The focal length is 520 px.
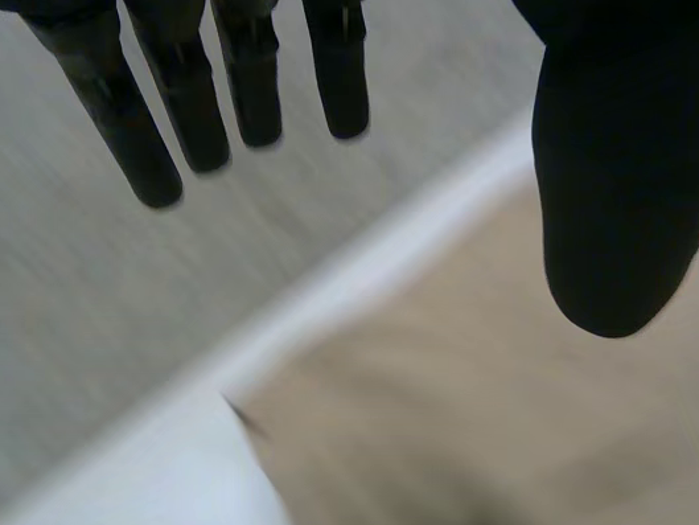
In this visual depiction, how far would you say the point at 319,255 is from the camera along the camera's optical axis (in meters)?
0.75

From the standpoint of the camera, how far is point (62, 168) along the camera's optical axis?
0.60m

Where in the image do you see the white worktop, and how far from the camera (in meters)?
[142, 488], 0.461 meters

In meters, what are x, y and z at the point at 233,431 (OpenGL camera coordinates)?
(-0.105, -0.153, -0.460)

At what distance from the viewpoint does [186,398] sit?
58.5 centimetres

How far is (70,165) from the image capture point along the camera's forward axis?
60.7cm

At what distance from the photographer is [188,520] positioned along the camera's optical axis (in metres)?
0.38

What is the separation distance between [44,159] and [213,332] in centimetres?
29.2

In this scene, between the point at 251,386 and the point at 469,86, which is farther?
the point at 469,86

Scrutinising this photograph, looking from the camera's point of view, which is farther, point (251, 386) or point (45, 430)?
point (45, 430)

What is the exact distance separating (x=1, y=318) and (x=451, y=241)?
522 millimetres

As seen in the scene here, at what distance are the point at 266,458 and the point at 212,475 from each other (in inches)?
2.22

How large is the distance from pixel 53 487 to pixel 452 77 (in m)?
0.78

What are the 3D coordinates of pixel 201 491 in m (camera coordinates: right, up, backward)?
(-0.118, -0.183, -0.404)

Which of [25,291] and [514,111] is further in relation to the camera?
[514,111]

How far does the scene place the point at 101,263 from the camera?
63.1 centimetres

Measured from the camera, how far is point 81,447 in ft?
2.08

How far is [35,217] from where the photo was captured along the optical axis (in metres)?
0.60

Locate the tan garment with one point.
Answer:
(510, 460)
